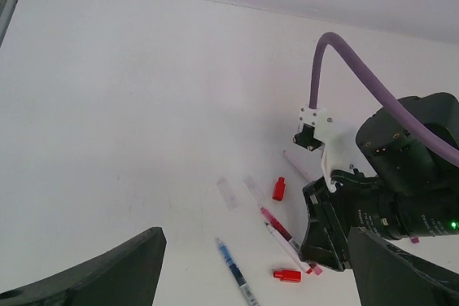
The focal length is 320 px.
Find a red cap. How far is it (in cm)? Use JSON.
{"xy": [286, 276], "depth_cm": 39.4}
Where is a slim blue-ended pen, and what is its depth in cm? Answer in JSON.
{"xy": [253, 304], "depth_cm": 37.4}
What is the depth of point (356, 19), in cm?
69.4
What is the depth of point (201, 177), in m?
0.438
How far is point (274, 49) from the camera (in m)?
0.593
